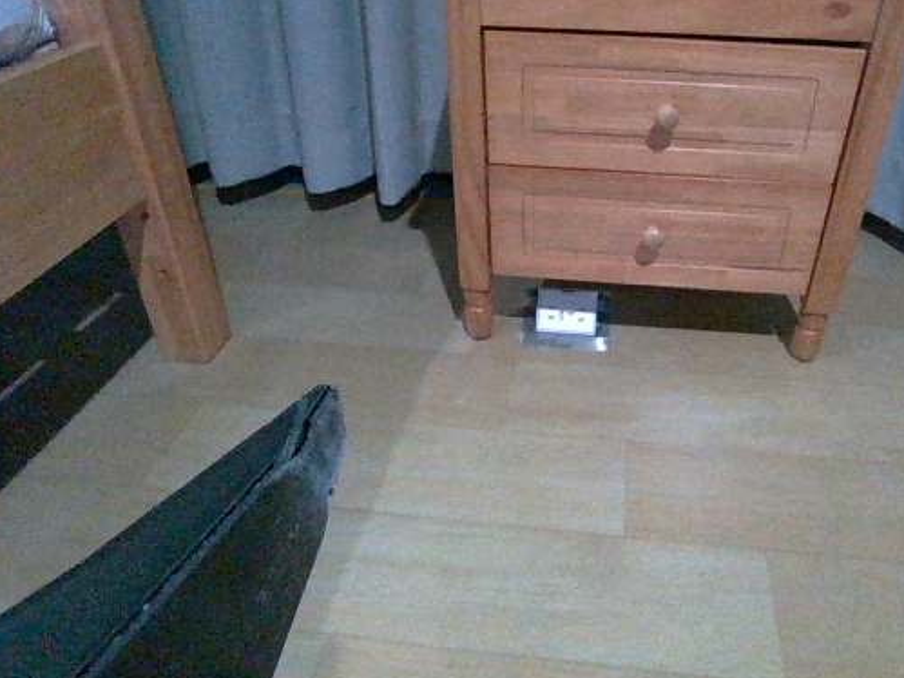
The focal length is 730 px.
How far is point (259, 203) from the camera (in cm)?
125.3
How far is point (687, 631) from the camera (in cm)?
60.7
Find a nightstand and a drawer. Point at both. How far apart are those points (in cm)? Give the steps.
Nightstand: at (678, 69), depth ≈ 69.9 cm
Drawer: at (609, 102), depth ≈ 71.9 cm
Gap across the image ≈ 7.1 cm
Depth gap = 71.9 - 69.9 = 2.0 cm
Total distance = √(gap across the image² + depth gap²) = √(7.1² + 2.0²) = 7.4 cm
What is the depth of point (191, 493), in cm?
7.6
